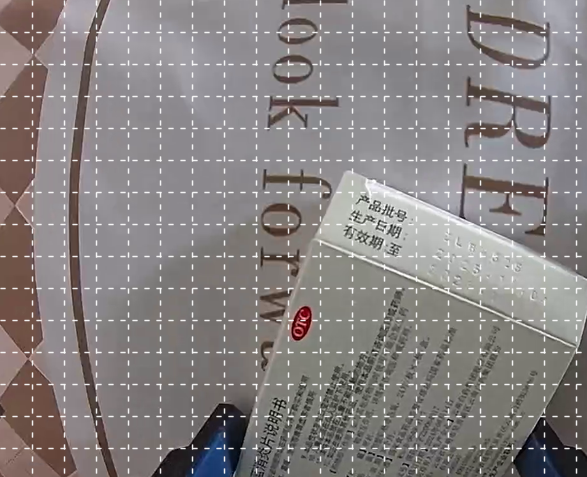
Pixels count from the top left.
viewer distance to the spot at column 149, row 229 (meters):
0.140
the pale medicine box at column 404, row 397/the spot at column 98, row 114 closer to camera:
pale medicine box at column 404, row 397
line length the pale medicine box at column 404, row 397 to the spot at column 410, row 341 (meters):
0.015
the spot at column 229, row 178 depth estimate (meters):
0.132
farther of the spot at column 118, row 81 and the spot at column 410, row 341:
spot at column 118, row 81
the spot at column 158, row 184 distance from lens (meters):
0.137
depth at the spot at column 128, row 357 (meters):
0.149
